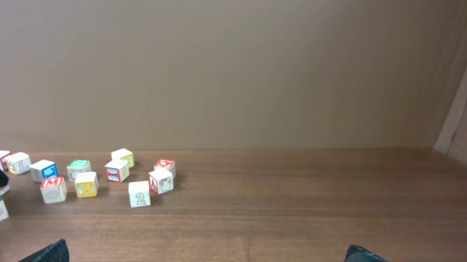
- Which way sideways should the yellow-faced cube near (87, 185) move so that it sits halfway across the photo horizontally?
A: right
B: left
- A
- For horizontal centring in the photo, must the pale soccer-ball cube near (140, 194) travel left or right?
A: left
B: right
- B
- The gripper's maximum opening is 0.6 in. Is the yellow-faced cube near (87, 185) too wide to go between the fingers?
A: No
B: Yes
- B
